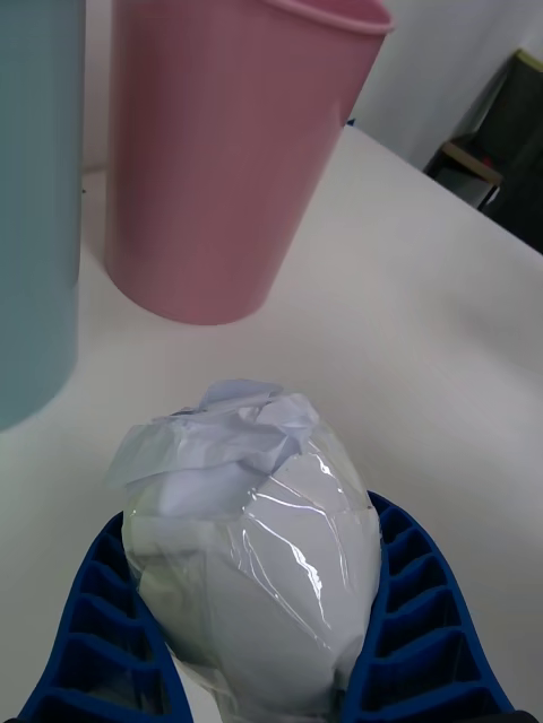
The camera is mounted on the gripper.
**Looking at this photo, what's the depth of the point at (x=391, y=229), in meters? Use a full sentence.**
The estimated depth of the point at (x=391, y=229) from the camera is 0.538 m.

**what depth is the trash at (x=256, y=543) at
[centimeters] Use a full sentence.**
Measured from the camera, the trash at (x=256, y=543) is 8.3 cm away.

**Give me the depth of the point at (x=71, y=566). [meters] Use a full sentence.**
Measured from the camera, the point at (x=71, y=566) is 0.224 m away.

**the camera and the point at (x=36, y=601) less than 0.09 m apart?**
no

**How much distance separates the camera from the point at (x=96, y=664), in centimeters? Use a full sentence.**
The estimated depth of the point at (x=96, y=664) from the camera is 8.2 cm.

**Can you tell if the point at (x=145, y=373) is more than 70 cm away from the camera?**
no

